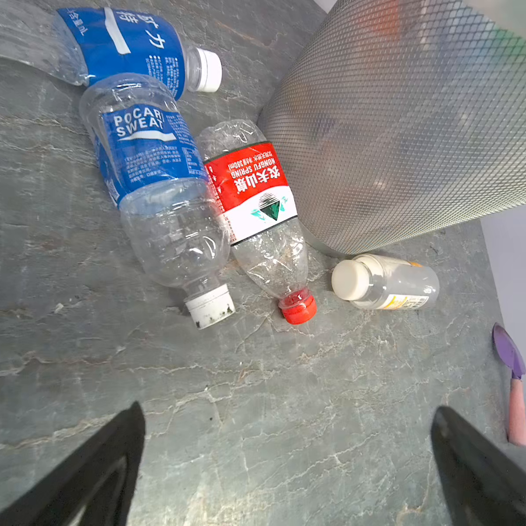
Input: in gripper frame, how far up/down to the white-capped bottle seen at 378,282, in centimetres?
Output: Down by 7cm
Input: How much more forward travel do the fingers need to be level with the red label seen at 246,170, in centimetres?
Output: 18cm
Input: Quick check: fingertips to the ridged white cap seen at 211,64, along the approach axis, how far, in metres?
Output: 0.24m
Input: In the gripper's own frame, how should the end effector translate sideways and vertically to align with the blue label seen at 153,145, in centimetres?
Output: Left by 8cm, up by 6cm
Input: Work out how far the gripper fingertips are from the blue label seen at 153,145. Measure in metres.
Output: 0.17m
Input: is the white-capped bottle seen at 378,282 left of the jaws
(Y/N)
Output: N
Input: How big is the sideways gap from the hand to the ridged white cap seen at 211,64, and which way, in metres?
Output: Left by 0.05m
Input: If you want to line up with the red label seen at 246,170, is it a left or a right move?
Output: Left
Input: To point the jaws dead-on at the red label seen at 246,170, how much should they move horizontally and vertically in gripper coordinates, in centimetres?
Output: Left by 2cm, up by 4cm
